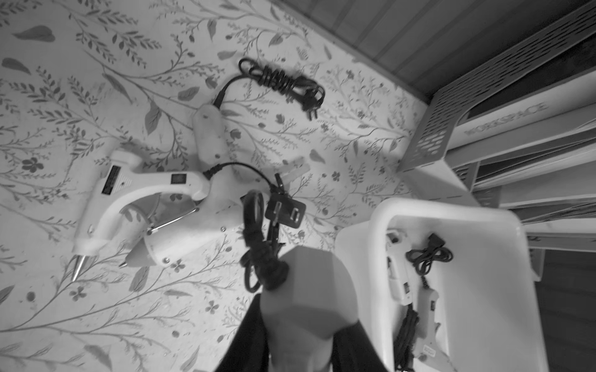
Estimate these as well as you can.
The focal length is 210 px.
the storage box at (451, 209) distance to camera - 27 cm
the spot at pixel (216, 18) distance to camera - 31 cm
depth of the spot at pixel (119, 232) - 23 cm
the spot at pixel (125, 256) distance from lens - 23 cm
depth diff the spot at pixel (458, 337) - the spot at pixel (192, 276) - 14 cm
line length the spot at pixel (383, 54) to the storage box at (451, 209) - 35 cm
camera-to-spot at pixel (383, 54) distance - 45 cm
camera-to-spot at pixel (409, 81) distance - 50 cm
